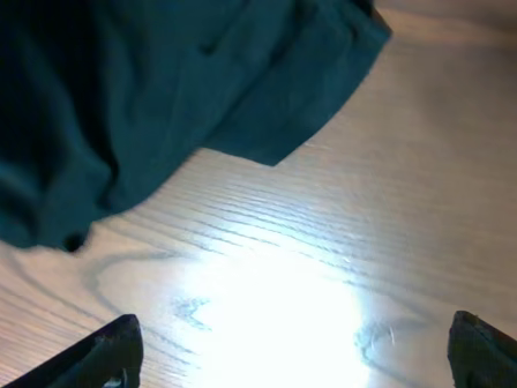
[INFO] required lateral move for the fabric at (83, 88): left
[INFO] the fabric at (83, 88) ahead of fingertips along the tool axis (inches): 9.2
[INFO] fingers-to-fabric at (83, 88) vertical offset, gripper frame (inches; count up as positive): +1.3
